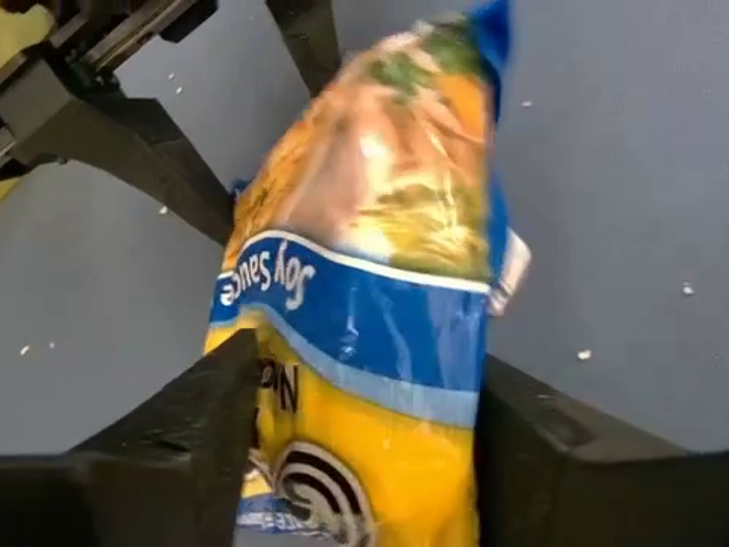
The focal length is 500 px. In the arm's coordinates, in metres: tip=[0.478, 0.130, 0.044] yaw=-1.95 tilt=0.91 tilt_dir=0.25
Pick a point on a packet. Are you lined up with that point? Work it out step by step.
Packet: pixel (388, 260)
Where the gripper would land if lowered straight down: (354, 354)
Offset right in the image ≈ 0.024 m
Offset up in the image ≈ 0.008 m
Image right, in the arm's axes = (cos(yaw), sin(yaw)) = (cos(-1.95), sin(-1.95)) = (-0.370, -0.929)
Image up, in the arm's axes = (-sin(yaw), cos(yaw)) = (0.929, -0.370)
Move = offset right × image right + offset up × image up = 0.024 × (-0.370, -0.929) + 0.008 × (0.929, -0.370) = (-0.001, -0.025) m
New position = tip + move = (0.478, 0.130) + (-0.001, -0.025) = (0.477, 0.105) m
Distance to move = √((-0.001)² + (-0.025)²) = 0.025 m
Lined up (within 0.02 m)? 0.025 ≥ 0.02, so no
